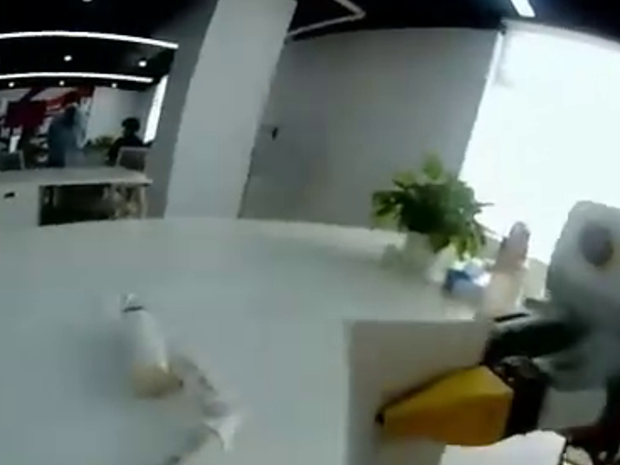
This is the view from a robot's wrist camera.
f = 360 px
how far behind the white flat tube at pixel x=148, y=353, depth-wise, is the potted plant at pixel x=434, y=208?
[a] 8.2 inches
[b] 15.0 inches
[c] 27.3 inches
c
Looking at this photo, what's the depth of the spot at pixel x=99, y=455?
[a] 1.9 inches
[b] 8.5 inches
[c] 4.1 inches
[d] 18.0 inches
b
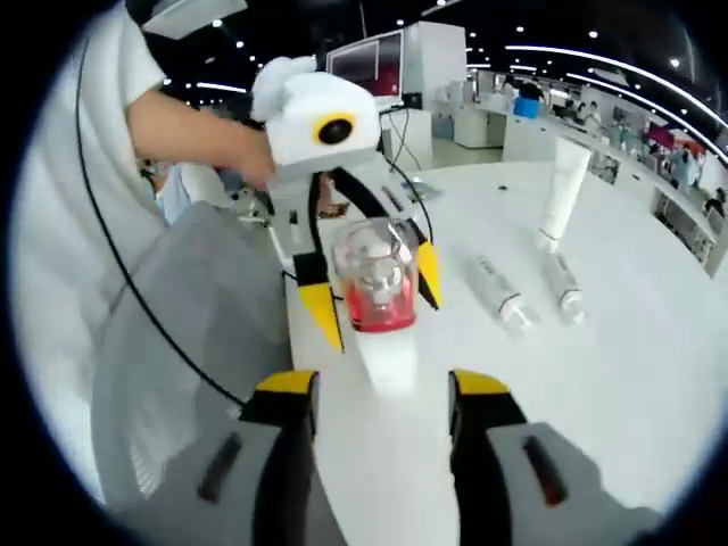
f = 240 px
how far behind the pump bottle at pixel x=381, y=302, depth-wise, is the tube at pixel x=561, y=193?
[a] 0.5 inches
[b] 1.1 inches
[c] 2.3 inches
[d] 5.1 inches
d
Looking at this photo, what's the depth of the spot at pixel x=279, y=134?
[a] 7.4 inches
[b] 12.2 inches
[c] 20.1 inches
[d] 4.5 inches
d
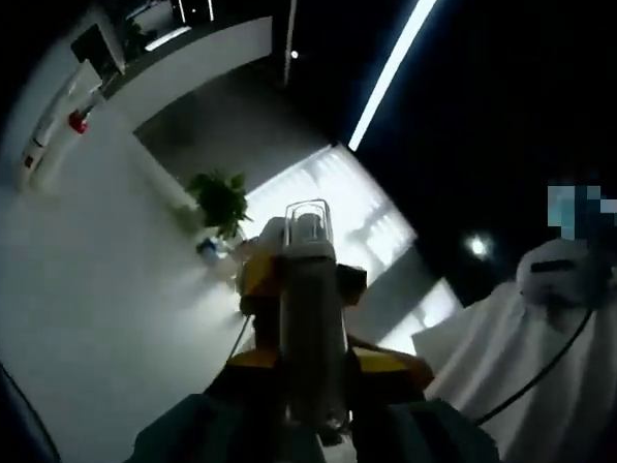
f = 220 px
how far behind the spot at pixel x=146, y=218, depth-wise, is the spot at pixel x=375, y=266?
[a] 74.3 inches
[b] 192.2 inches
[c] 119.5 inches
a
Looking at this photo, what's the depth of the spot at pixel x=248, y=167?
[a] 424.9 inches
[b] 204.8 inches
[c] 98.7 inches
c
